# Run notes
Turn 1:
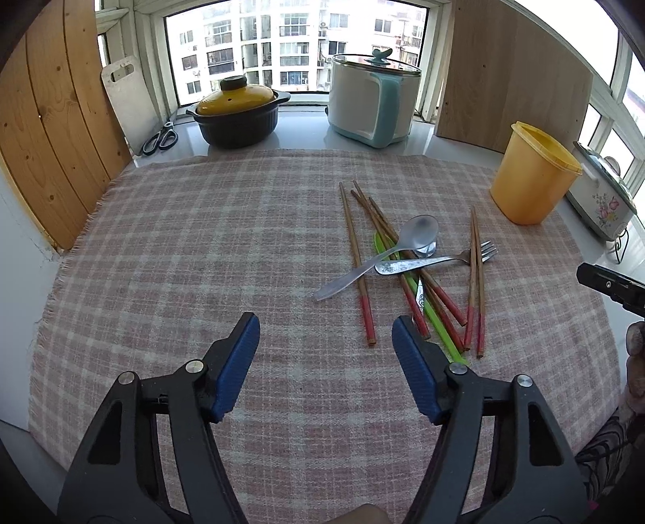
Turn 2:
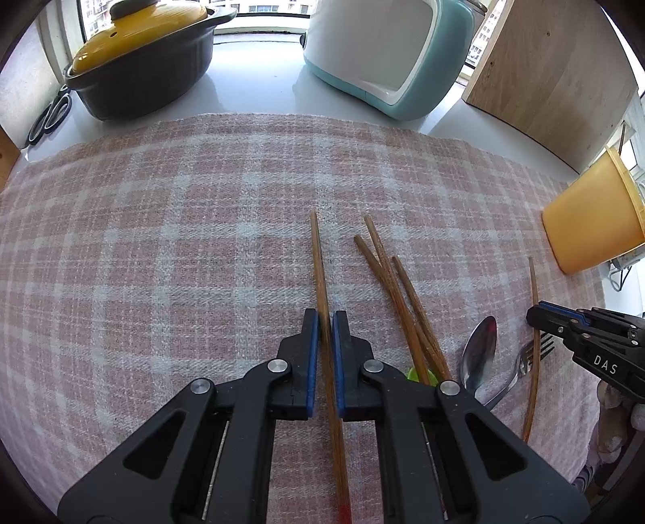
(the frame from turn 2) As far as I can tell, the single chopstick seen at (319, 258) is 13.9 centimeters from the camera.
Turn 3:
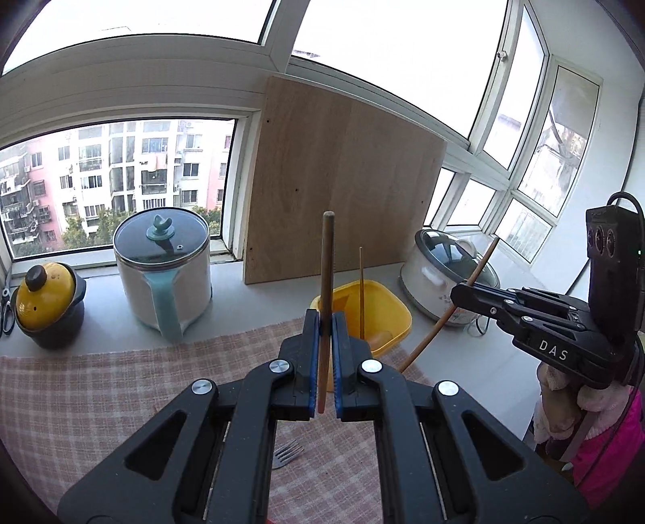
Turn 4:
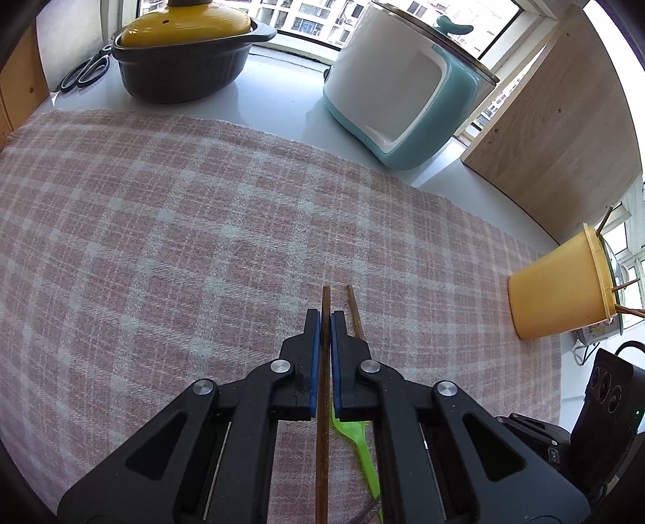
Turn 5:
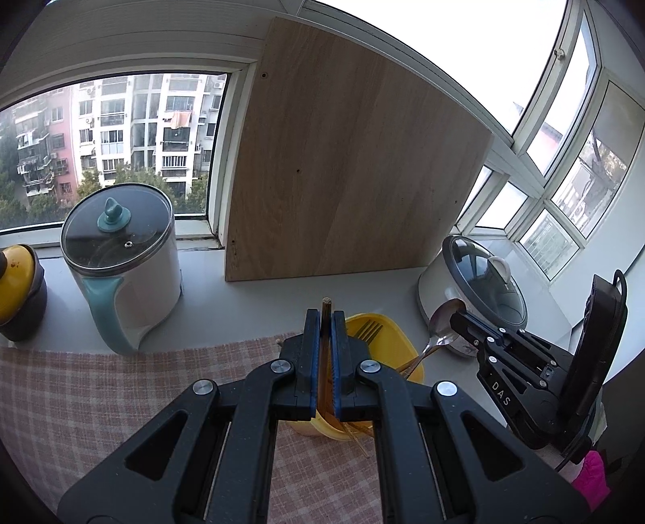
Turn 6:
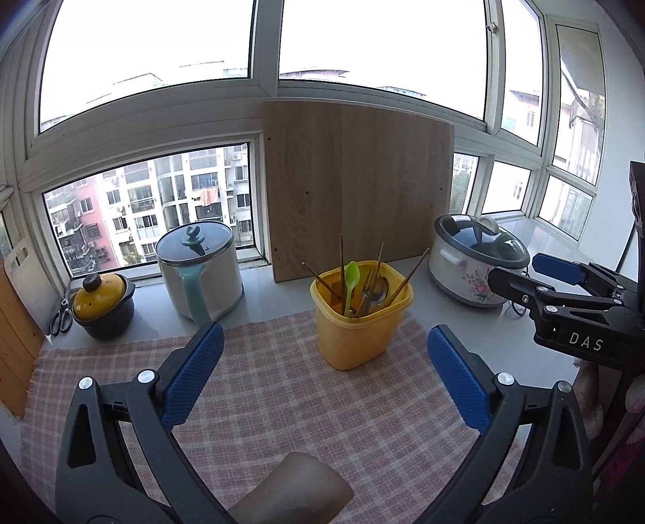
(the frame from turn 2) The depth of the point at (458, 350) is 13.7 centimeters.
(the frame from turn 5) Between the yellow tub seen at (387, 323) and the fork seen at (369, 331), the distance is 2.6 centimeters.
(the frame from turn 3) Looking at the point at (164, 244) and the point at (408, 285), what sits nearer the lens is the point at (164, 244).
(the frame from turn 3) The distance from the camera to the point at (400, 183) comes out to 60.6 centimeters.
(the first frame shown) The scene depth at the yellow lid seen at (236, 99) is 33.5 centimeters.
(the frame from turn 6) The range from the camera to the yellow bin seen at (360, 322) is 30.6 centimeters.
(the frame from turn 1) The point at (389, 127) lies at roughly 34.2 centimeters from the camera.
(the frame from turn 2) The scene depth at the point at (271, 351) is 11.8 centimeters.
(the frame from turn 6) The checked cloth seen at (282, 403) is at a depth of 32.8 centimeters.
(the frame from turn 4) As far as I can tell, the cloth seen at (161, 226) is 14.2 centimeters from the camera.
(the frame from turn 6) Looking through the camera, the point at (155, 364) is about 34.4 centimeters away.
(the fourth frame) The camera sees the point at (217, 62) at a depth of 16.5 centimeters.
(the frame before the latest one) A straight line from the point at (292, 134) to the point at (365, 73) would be 13.8 centimeters long.
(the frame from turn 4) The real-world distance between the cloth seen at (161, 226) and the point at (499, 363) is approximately 33.9 centimeters.
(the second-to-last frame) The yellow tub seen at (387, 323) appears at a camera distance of 28.2 centimeters.
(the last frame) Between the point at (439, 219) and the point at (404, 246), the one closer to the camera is the point at (439, 219).
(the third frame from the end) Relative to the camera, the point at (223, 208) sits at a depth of 16.4 centimeters.
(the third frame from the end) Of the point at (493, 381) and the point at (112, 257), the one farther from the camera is the point at (493, 381).
